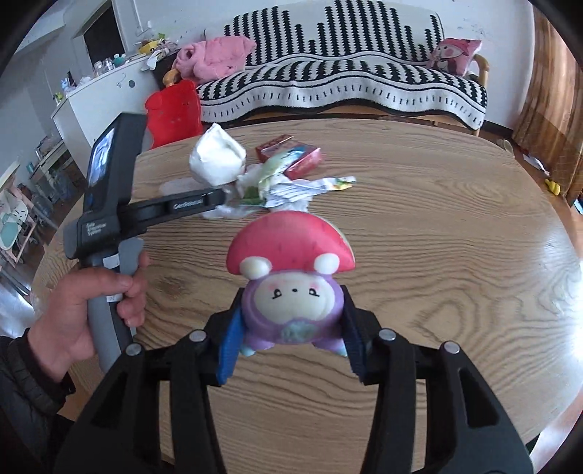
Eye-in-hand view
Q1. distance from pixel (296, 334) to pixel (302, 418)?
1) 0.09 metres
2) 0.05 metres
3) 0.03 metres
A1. 1

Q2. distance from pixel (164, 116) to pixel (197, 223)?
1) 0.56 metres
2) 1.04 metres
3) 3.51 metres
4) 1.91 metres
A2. 2

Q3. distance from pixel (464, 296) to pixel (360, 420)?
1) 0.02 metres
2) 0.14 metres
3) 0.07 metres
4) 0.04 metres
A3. 2

